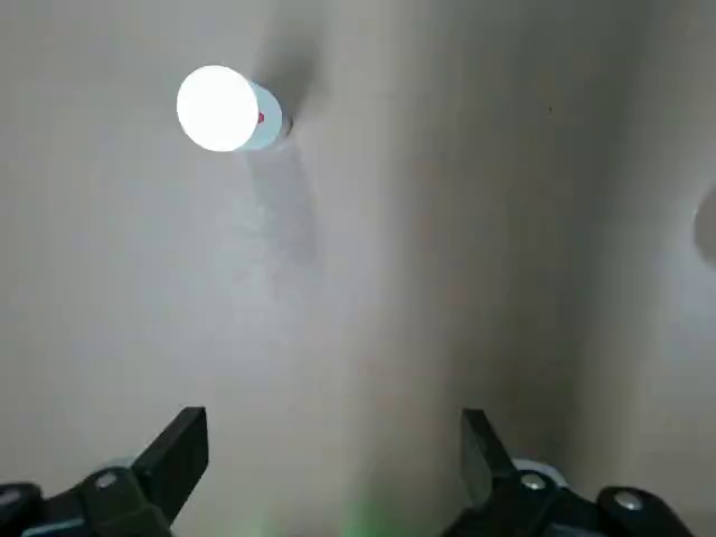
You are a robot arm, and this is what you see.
1. Work out whether, in its camera frame, the gripper shifts up or down to point straight at the slim pale white-capped oil pot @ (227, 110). Format: JSON
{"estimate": "up"}
2. Which way must you shift to be aligned with the slim pale white-capped oil pot: left or right? Format: JSON
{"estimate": "left"}
3. Would moving the gripper 0.35 meters in its pointing direction leave it still before the slim pale white-capped oil pot? Format: JSON
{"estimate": false}
